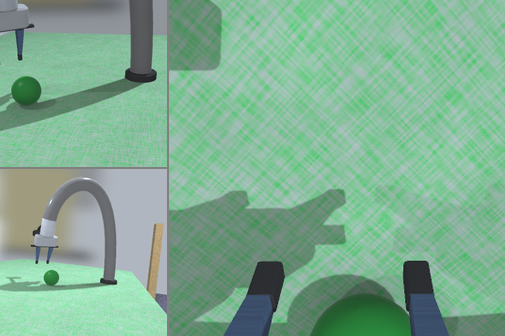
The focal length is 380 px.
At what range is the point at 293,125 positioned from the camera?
0.212 m

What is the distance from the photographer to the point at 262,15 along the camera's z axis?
197 mm

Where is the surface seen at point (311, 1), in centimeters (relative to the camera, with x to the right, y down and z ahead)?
(-1.2, -8.4, 19.4)

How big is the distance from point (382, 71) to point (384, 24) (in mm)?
23

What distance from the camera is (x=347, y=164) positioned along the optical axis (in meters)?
0.217

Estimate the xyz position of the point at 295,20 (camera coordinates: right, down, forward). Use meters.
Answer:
(-0.021, -0.075, 0.197)

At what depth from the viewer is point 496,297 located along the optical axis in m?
0.239

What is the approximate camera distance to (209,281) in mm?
241

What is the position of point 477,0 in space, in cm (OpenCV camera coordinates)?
(7.3, -8.7, 19.0)

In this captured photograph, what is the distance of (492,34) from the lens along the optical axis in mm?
194

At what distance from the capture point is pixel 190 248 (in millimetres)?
235

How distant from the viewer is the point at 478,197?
8.65 inches

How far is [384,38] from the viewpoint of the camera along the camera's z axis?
7.77 inches
